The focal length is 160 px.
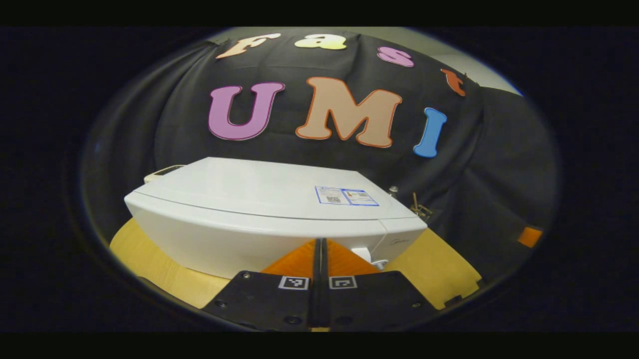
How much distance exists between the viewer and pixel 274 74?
1.345 feet

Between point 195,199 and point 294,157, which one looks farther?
point 294,157

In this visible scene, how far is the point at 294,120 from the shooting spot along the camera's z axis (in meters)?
0.483

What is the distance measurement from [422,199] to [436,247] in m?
0.281

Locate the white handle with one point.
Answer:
(363, 255)

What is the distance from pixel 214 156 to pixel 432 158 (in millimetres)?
884

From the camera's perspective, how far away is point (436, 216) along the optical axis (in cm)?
71.3

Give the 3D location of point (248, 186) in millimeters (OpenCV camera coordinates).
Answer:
(-103, 9, 213)

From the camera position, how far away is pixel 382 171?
1.931 feet

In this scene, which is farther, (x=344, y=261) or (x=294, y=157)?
(x=294, y=157)

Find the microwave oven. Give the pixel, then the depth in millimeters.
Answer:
(269, 209), 166 millimeters

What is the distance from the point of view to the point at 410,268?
0.336 m

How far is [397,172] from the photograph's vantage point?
1.970ft

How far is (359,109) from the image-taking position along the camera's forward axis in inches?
18.88

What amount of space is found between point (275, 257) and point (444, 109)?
2.684 feet

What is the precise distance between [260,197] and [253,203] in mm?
20

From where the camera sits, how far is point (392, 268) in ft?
1.097

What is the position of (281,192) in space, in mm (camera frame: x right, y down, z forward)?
(-52, 18, 213)

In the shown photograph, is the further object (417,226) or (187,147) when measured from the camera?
(187,147)
